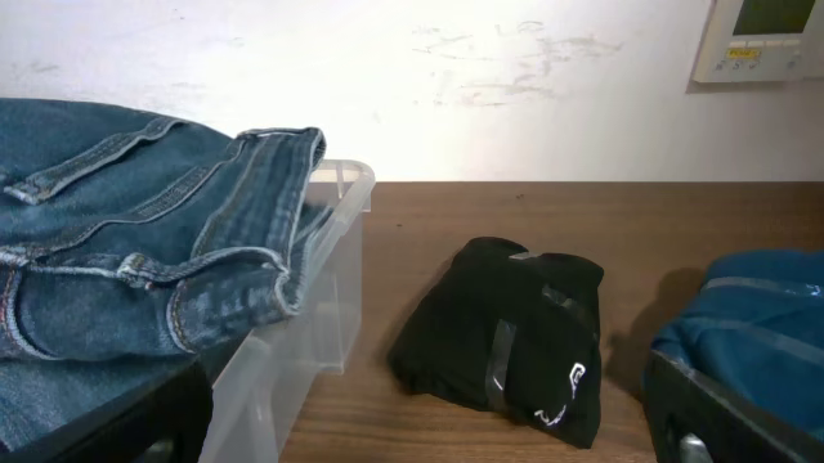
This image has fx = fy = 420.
Are the gripper and the black garment at (533,291) aligned to within 5 centimeters?
Answer: No
side-to-side offset of the blue garment at (744,335) from fingertips
Use centimeters.
Answer: 21.6 to the right
How far forward of the tool tip is the blue garment at (744,335), along the tool axis in centimeters? Just the number.
Answer: 14.4
fingertips to the black garment at (533,291), forward component along the gripper's pointing direction only in centimeters? Just the number.
Answer: 19.1
